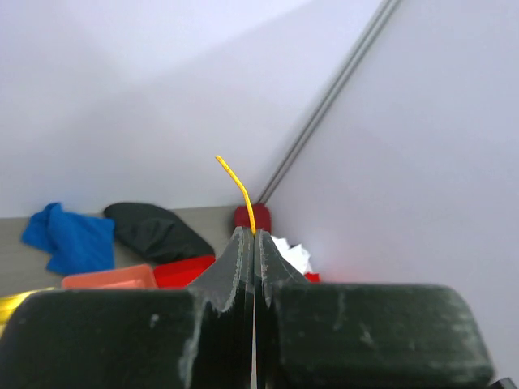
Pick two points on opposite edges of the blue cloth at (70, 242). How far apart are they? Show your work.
Actual size ≈ 14.6 cm
Opposite edges: (61, 273), (79, 215)
Apparent size = √((79 - 61)² + (273 - 215)²) = 61 px
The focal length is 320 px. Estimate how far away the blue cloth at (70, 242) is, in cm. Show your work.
Distance from the camera = focal length · actual size / apparent size = 320 · 14.6 / 61 = 76.6 cm
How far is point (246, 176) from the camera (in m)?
1.075
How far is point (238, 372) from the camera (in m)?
0.074
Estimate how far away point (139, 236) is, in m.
0.781
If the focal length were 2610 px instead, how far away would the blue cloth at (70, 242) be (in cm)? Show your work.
Distance from the camera = focal length · actual size / apparent size = 2610 · 14.6 / 61 = 624.7 cm
